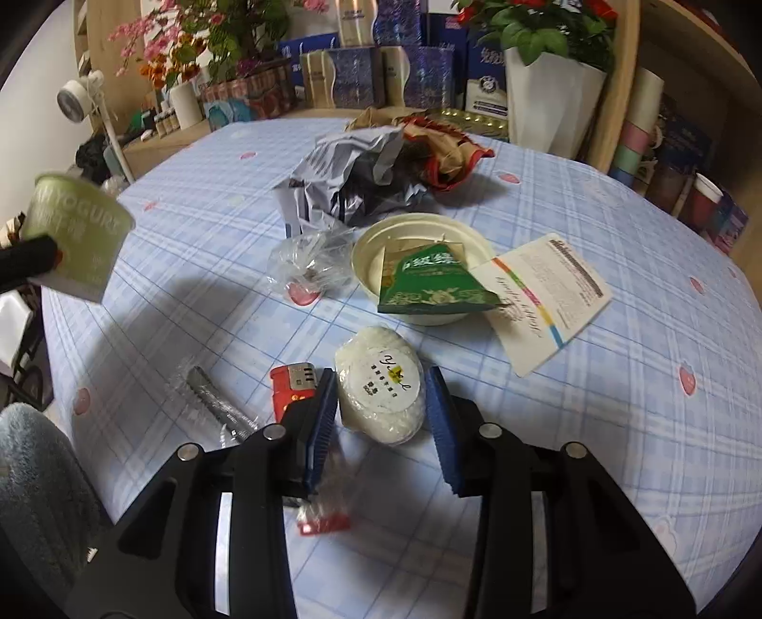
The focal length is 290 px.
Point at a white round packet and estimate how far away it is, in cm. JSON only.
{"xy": [382, 394], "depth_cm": 11.4}
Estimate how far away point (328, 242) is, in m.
0.171
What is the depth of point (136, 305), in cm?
18.4
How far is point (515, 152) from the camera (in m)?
0.343
